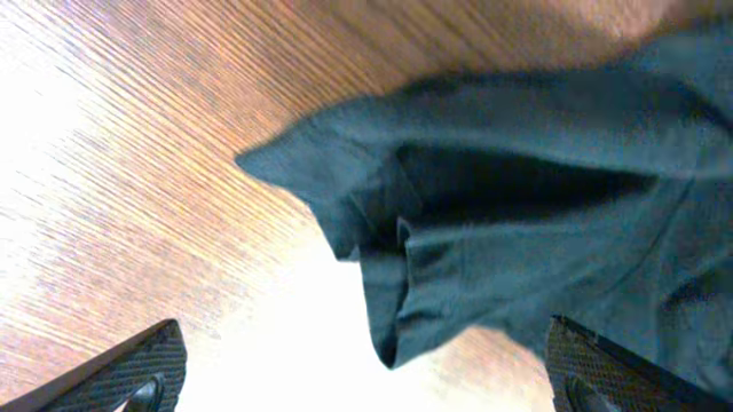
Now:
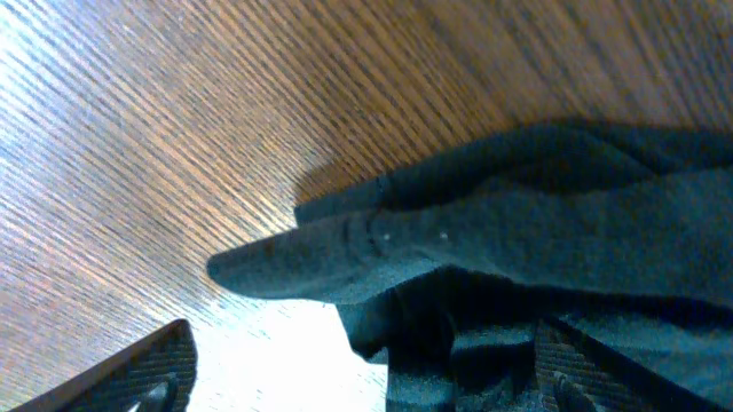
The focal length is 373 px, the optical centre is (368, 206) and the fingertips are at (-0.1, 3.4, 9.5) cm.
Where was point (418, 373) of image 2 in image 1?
[381, 259]
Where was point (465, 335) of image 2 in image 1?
[418, 235]
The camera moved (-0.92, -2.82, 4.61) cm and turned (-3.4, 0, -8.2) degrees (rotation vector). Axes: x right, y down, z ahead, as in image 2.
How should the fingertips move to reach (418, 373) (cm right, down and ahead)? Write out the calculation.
Same point in image 1: (381, 259)
Lens distortion: small
With the camera's turn undone = (381, 259) rotated by (3.4, 0, 8.2) degrees = (375, 238)
Disparity in y = 238 − 373 = -135 px
Pixels from centre = 238 − 206 = 32 px
Depth = (focal length × move down − pixels from centre × move ahead) / disparity = (373 × (-2.82) − 32 × 4.61) / (-135) = (-1051.86 − 147.52) / (-135) = -1199.38 / (-135) = 8.9 cm
Right of the camera = (x − centre x) × depth / focal length = (418 − 368) × 8.9 / 373 = 1.2 cm
Down from the camera = (y − centre y) × depth / focal length = (373 − 206) × 8.9 / 373 = 4.0 cm
From the fingertips = (right, down, depth) − fingertips = (1.2, 4.0, 8.9) − (-0.1, 3.4, 9.5) = (1.3, 0.6, -0.6) cm
Between the fingers? yes
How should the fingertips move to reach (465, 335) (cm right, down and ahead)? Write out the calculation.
Same point in image 1: (418, 235)
Lens distortion: small
With the camera's turn undone = (418, 235) rotated by (3.4, 0, 8.2) degrees = (415, 220)
Disparity in y = 220 − 335 = -115 px
Pixels from centre = 220 − 206 = 14 px
Depth = (focal length × move down − pixels from centre × move ahead) / disparity = (373 × (-2.82) − 14 × 4.61) / (-115) = (-1051.86 − 64.54) / (-115) = -1116.4 / (-115) = 9.7 cm
Right of the camera = (x − centre x) × depth / focal length = (465 − 368) × 9.7 / 373 = 2.5 cm
Down from the camera = (y − centre y) × depth / focal length = (335 − 206) × 9.7 / 373 = 3.4 cm
From the fingertips = (right, down, depth) − fingertips = (2.5, 3.4, 9.7) − (-0.1, 3.4, 9.5) = (2.6, 0.0, 0.2) cm
Between the fingers? maybe
